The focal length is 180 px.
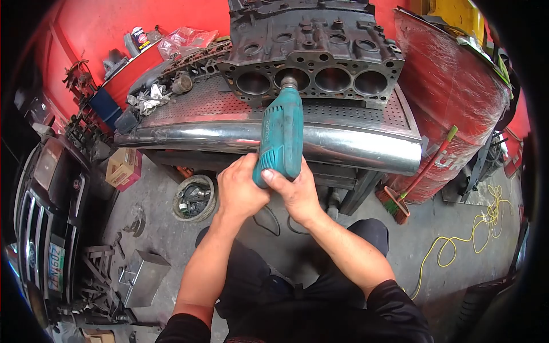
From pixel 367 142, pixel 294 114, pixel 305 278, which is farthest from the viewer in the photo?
pixel 305 278

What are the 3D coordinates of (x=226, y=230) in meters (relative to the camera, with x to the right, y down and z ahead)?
(-0.071, 0.091, 0.286)

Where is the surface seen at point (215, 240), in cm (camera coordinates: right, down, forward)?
(-9.1, 10.9, 28.1)

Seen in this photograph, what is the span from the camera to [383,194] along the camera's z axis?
0.776m

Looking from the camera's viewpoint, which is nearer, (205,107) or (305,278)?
(205,107)

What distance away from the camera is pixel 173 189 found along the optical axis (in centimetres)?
116.5

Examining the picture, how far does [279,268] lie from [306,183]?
69.0 centimetres

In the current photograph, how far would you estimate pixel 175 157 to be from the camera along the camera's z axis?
2.508 feet

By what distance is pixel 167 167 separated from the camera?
1003 millimetres

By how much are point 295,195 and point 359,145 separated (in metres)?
0.183

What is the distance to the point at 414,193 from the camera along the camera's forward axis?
0.678 metres

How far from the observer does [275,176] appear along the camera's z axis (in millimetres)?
247

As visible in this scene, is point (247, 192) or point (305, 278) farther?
point (305, 278)

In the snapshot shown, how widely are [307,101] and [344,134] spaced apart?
0.137m

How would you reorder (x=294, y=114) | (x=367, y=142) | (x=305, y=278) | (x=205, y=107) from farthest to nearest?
(x=305, y=278) > (x=205, y=107) > (x=367, y=142) > (x=294, y=114)

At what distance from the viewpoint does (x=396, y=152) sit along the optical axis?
0.296 metres

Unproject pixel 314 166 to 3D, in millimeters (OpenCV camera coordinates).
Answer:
(154, -37, 572)

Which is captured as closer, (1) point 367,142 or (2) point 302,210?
(2) point 302,210

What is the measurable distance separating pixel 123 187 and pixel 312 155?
1746mm

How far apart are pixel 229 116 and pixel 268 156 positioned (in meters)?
0.215

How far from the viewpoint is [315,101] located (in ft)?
1.304

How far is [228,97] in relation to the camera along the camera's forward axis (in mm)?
489

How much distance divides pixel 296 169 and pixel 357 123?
0.189 metres
